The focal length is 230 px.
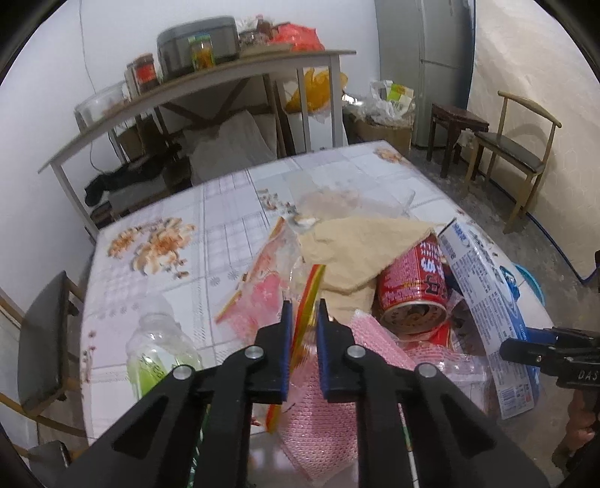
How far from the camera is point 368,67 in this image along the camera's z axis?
153.2cm

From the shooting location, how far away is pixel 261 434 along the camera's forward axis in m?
0.150

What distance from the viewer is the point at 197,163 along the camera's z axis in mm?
974

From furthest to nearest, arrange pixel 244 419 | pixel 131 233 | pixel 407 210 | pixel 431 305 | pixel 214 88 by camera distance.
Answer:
1. pixel 214 88
2. pixel 131 233
3. pixel 407 210
4. pixel 431 305
5. pixel 244 419

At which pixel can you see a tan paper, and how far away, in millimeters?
[360,244], 211 millimeters

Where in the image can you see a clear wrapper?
(308, 300)

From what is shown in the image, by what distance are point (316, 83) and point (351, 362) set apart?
1.838 metres

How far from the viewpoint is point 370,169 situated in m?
0.418

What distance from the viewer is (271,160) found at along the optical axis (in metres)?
1.238

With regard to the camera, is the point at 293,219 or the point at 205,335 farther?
the point at 293,219

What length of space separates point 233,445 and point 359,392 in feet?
0.138

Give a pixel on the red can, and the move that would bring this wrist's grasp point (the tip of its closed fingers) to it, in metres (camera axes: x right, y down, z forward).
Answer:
(413, 289), offset (0.091, -0.005, 0.038)

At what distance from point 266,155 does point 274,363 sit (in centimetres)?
130.1

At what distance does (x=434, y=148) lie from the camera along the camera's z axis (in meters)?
1.492

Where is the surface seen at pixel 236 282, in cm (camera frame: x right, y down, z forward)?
(-7.6, 3.5, 26.8)

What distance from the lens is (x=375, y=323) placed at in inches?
5.93

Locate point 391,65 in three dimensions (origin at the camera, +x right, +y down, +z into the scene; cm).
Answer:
(77.7, -159.1, 136.8)

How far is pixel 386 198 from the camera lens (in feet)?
1.150

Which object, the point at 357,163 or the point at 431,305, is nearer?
the point at 431,305

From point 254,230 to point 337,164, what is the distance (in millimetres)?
232

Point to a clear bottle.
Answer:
(158, 349)
